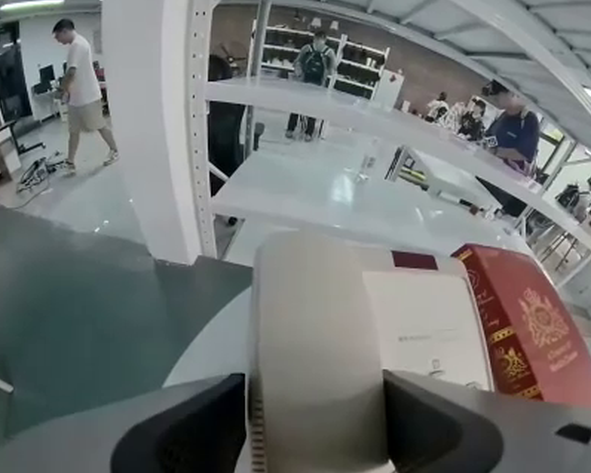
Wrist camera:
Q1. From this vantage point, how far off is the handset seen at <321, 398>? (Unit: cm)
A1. 6.9

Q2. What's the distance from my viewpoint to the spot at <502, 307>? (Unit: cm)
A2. 15.7

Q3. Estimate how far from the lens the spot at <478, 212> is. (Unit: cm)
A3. 120.3

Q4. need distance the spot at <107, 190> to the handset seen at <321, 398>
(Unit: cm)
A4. 300.4

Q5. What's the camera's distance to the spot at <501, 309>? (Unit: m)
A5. 0.157

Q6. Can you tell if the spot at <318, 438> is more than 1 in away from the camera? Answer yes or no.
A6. yes

